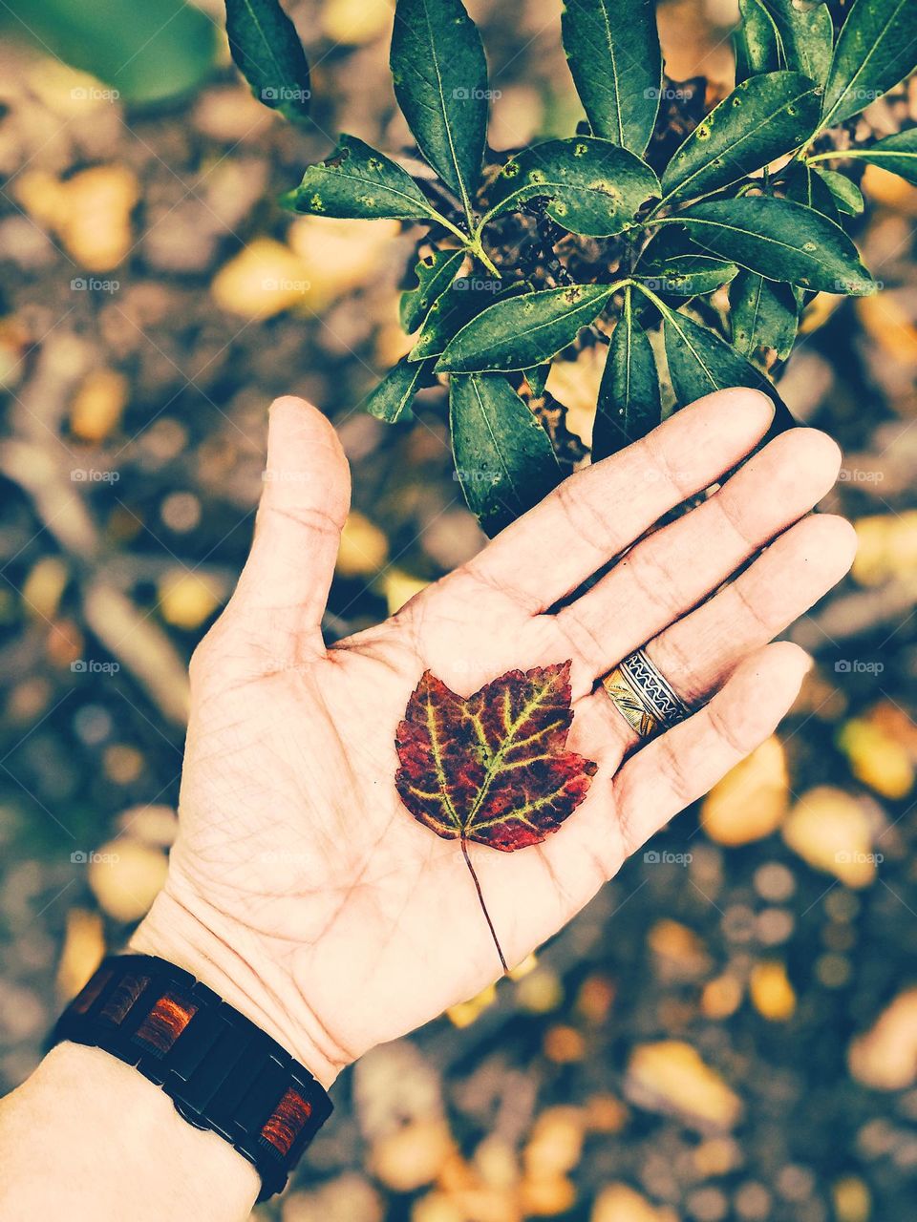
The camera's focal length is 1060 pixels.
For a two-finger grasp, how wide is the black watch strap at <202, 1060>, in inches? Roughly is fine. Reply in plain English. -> The real-world width of the black watch strap at <202, 1060> is close to 1 in.
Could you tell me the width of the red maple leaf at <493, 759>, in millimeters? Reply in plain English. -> The red maple leaf at <493, 759> has a width of 42 mm.
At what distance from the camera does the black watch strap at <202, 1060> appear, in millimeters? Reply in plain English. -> The z-distance from the camera to the black watch strap at <202, 1060> is 233 mm.
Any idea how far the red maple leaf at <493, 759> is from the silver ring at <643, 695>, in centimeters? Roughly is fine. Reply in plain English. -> Going straight from the red maple leaf at <493, 759> to the silver ring at <643, 695> covers 4 cm.
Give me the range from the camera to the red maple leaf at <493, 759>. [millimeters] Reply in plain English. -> The red maple leaf at <493, 759> lies at roughly 239 mm from the camera.
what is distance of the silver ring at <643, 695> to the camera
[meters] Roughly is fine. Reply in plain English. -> Seen from the camera, the silver ring at <643, 695> lies at a depth of 0.26 m.
